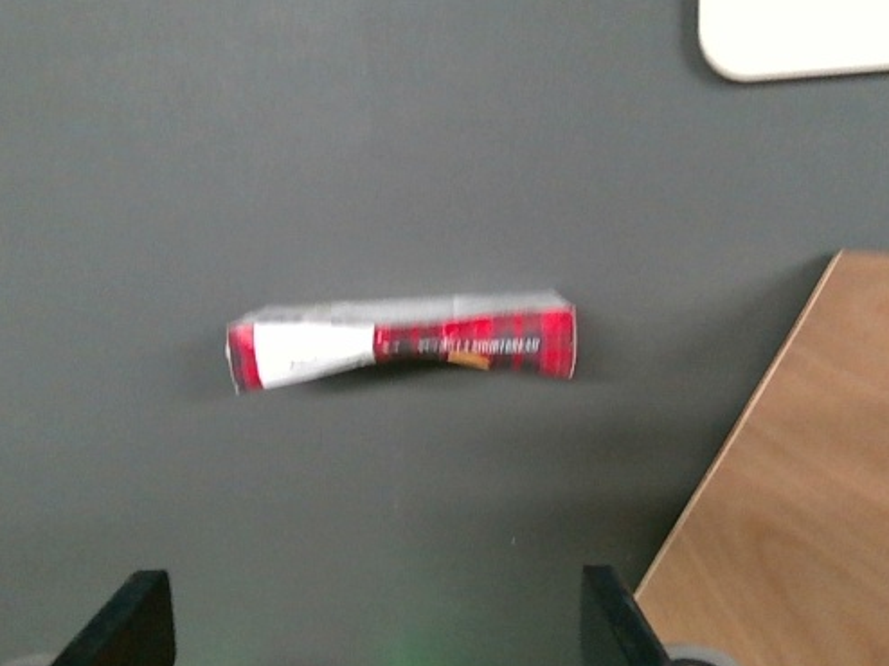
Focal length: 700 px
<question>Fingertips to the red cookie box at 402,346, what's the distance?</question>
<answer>approx 0.255 meters</answer>
